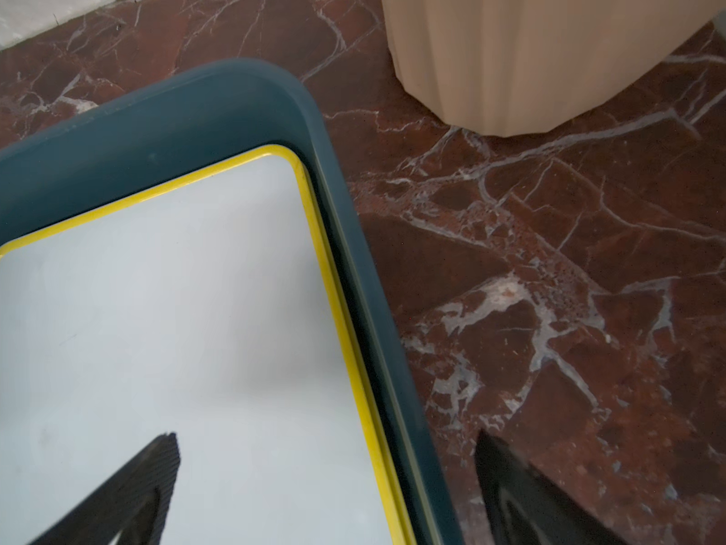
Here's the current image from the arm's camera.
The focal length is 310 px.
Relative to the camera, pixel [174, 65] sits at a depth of 23.5 cm.
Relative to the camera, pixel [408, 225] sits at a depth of 20.2 cm.
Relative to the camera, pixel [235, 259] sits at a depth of 16.6 cm.
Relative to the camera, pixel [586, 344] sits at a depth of 18.5 cm.
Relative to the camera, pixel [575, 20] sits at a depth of 12.2 cm.
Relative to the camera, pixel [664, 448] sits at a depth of 17.4 cm.
